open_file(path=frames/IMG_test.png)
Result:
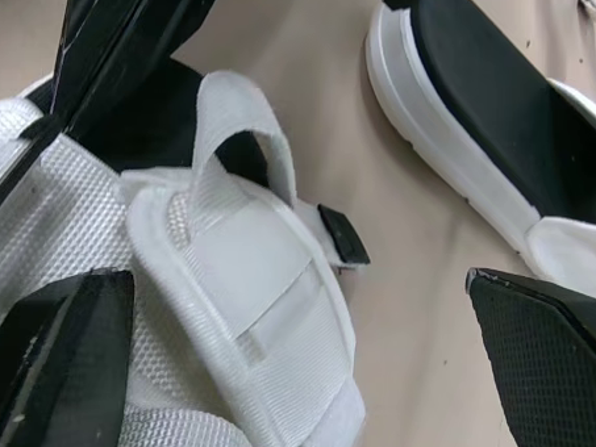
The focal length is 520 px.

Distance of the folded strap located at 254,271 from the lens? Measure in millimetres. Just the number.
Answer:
107
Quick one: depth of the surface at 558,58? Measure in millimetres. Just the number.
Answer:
340
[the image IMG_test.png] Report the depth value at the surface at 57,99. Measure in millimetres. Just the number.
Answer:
103
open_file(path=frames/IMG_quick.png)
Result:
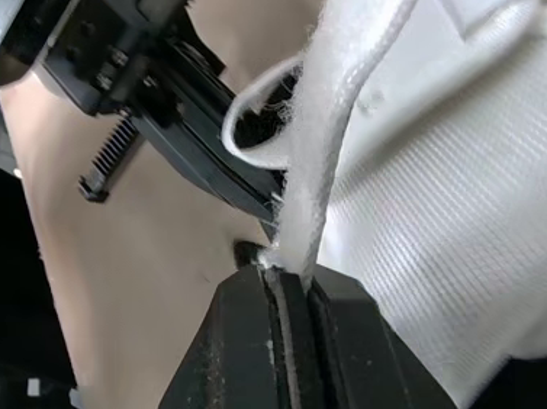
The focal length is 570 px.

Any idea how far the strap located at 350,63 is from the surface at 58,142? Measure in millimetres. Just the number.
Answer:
329
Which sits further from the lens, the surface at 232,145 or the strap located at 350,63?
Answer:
surface at 232,145
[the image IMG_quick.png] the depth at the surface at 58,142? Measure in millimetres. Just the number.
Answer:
366
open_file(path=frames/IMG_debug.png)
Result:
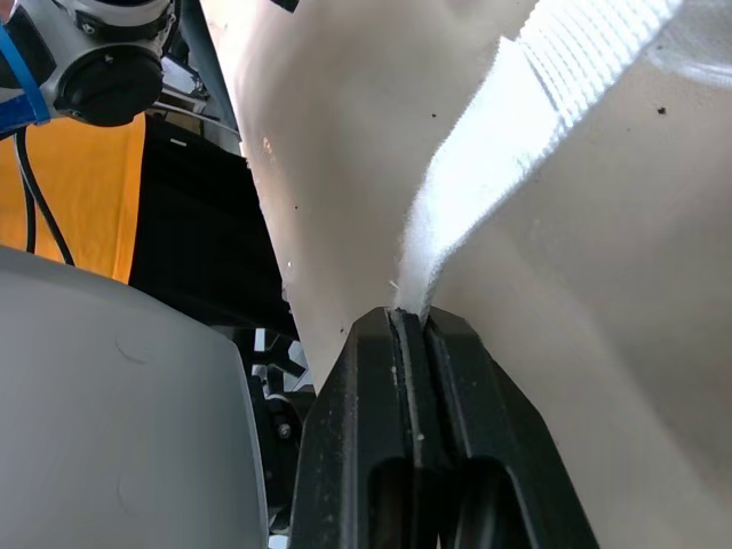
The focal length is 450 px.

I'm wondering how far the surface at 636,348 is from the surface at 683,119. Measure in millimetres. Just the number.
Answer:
46
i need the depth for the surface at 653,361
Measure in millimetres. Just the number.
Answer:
84
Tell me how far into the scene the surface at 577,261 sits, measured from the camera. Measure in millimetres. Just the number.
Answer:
99
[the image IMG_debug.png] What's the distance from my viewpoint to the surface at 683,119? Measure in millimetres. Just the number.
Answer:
87
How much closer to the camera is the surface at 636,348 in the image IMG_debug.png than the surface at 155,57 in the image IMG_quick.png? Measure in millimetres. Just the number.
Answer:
107
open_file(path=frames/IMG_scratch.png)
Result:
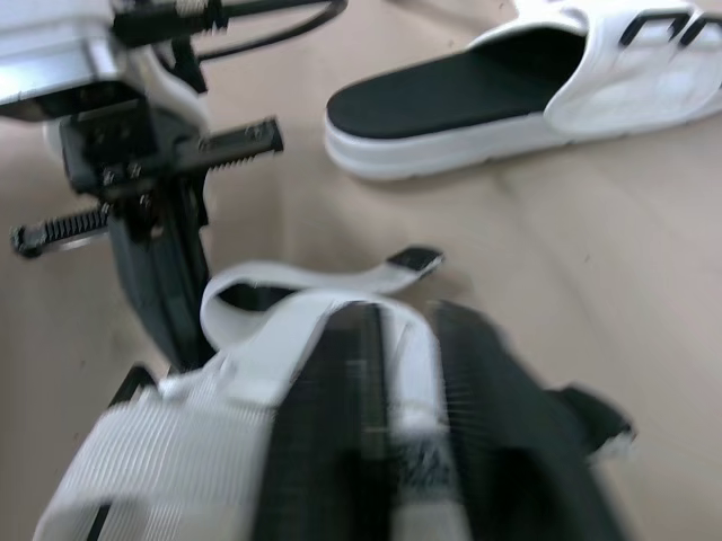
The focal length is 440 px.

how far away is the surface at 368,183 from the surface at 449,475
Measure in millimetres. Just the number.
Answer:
196
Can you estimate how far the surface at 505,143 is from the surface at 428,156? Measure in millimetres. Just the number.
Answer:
44
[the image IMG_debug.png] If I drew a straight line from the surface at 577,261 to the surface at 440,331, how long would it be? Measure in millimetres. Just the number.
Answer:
41
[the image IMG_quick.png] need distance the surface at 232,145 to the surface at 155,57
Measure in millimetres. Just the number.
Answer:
47
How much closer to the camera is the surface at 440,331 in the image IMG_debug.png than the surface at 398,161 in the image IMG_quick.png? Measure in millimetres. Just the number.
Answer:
79
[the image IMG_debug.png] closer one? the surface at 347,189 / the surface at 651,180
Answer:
surface at 651,180
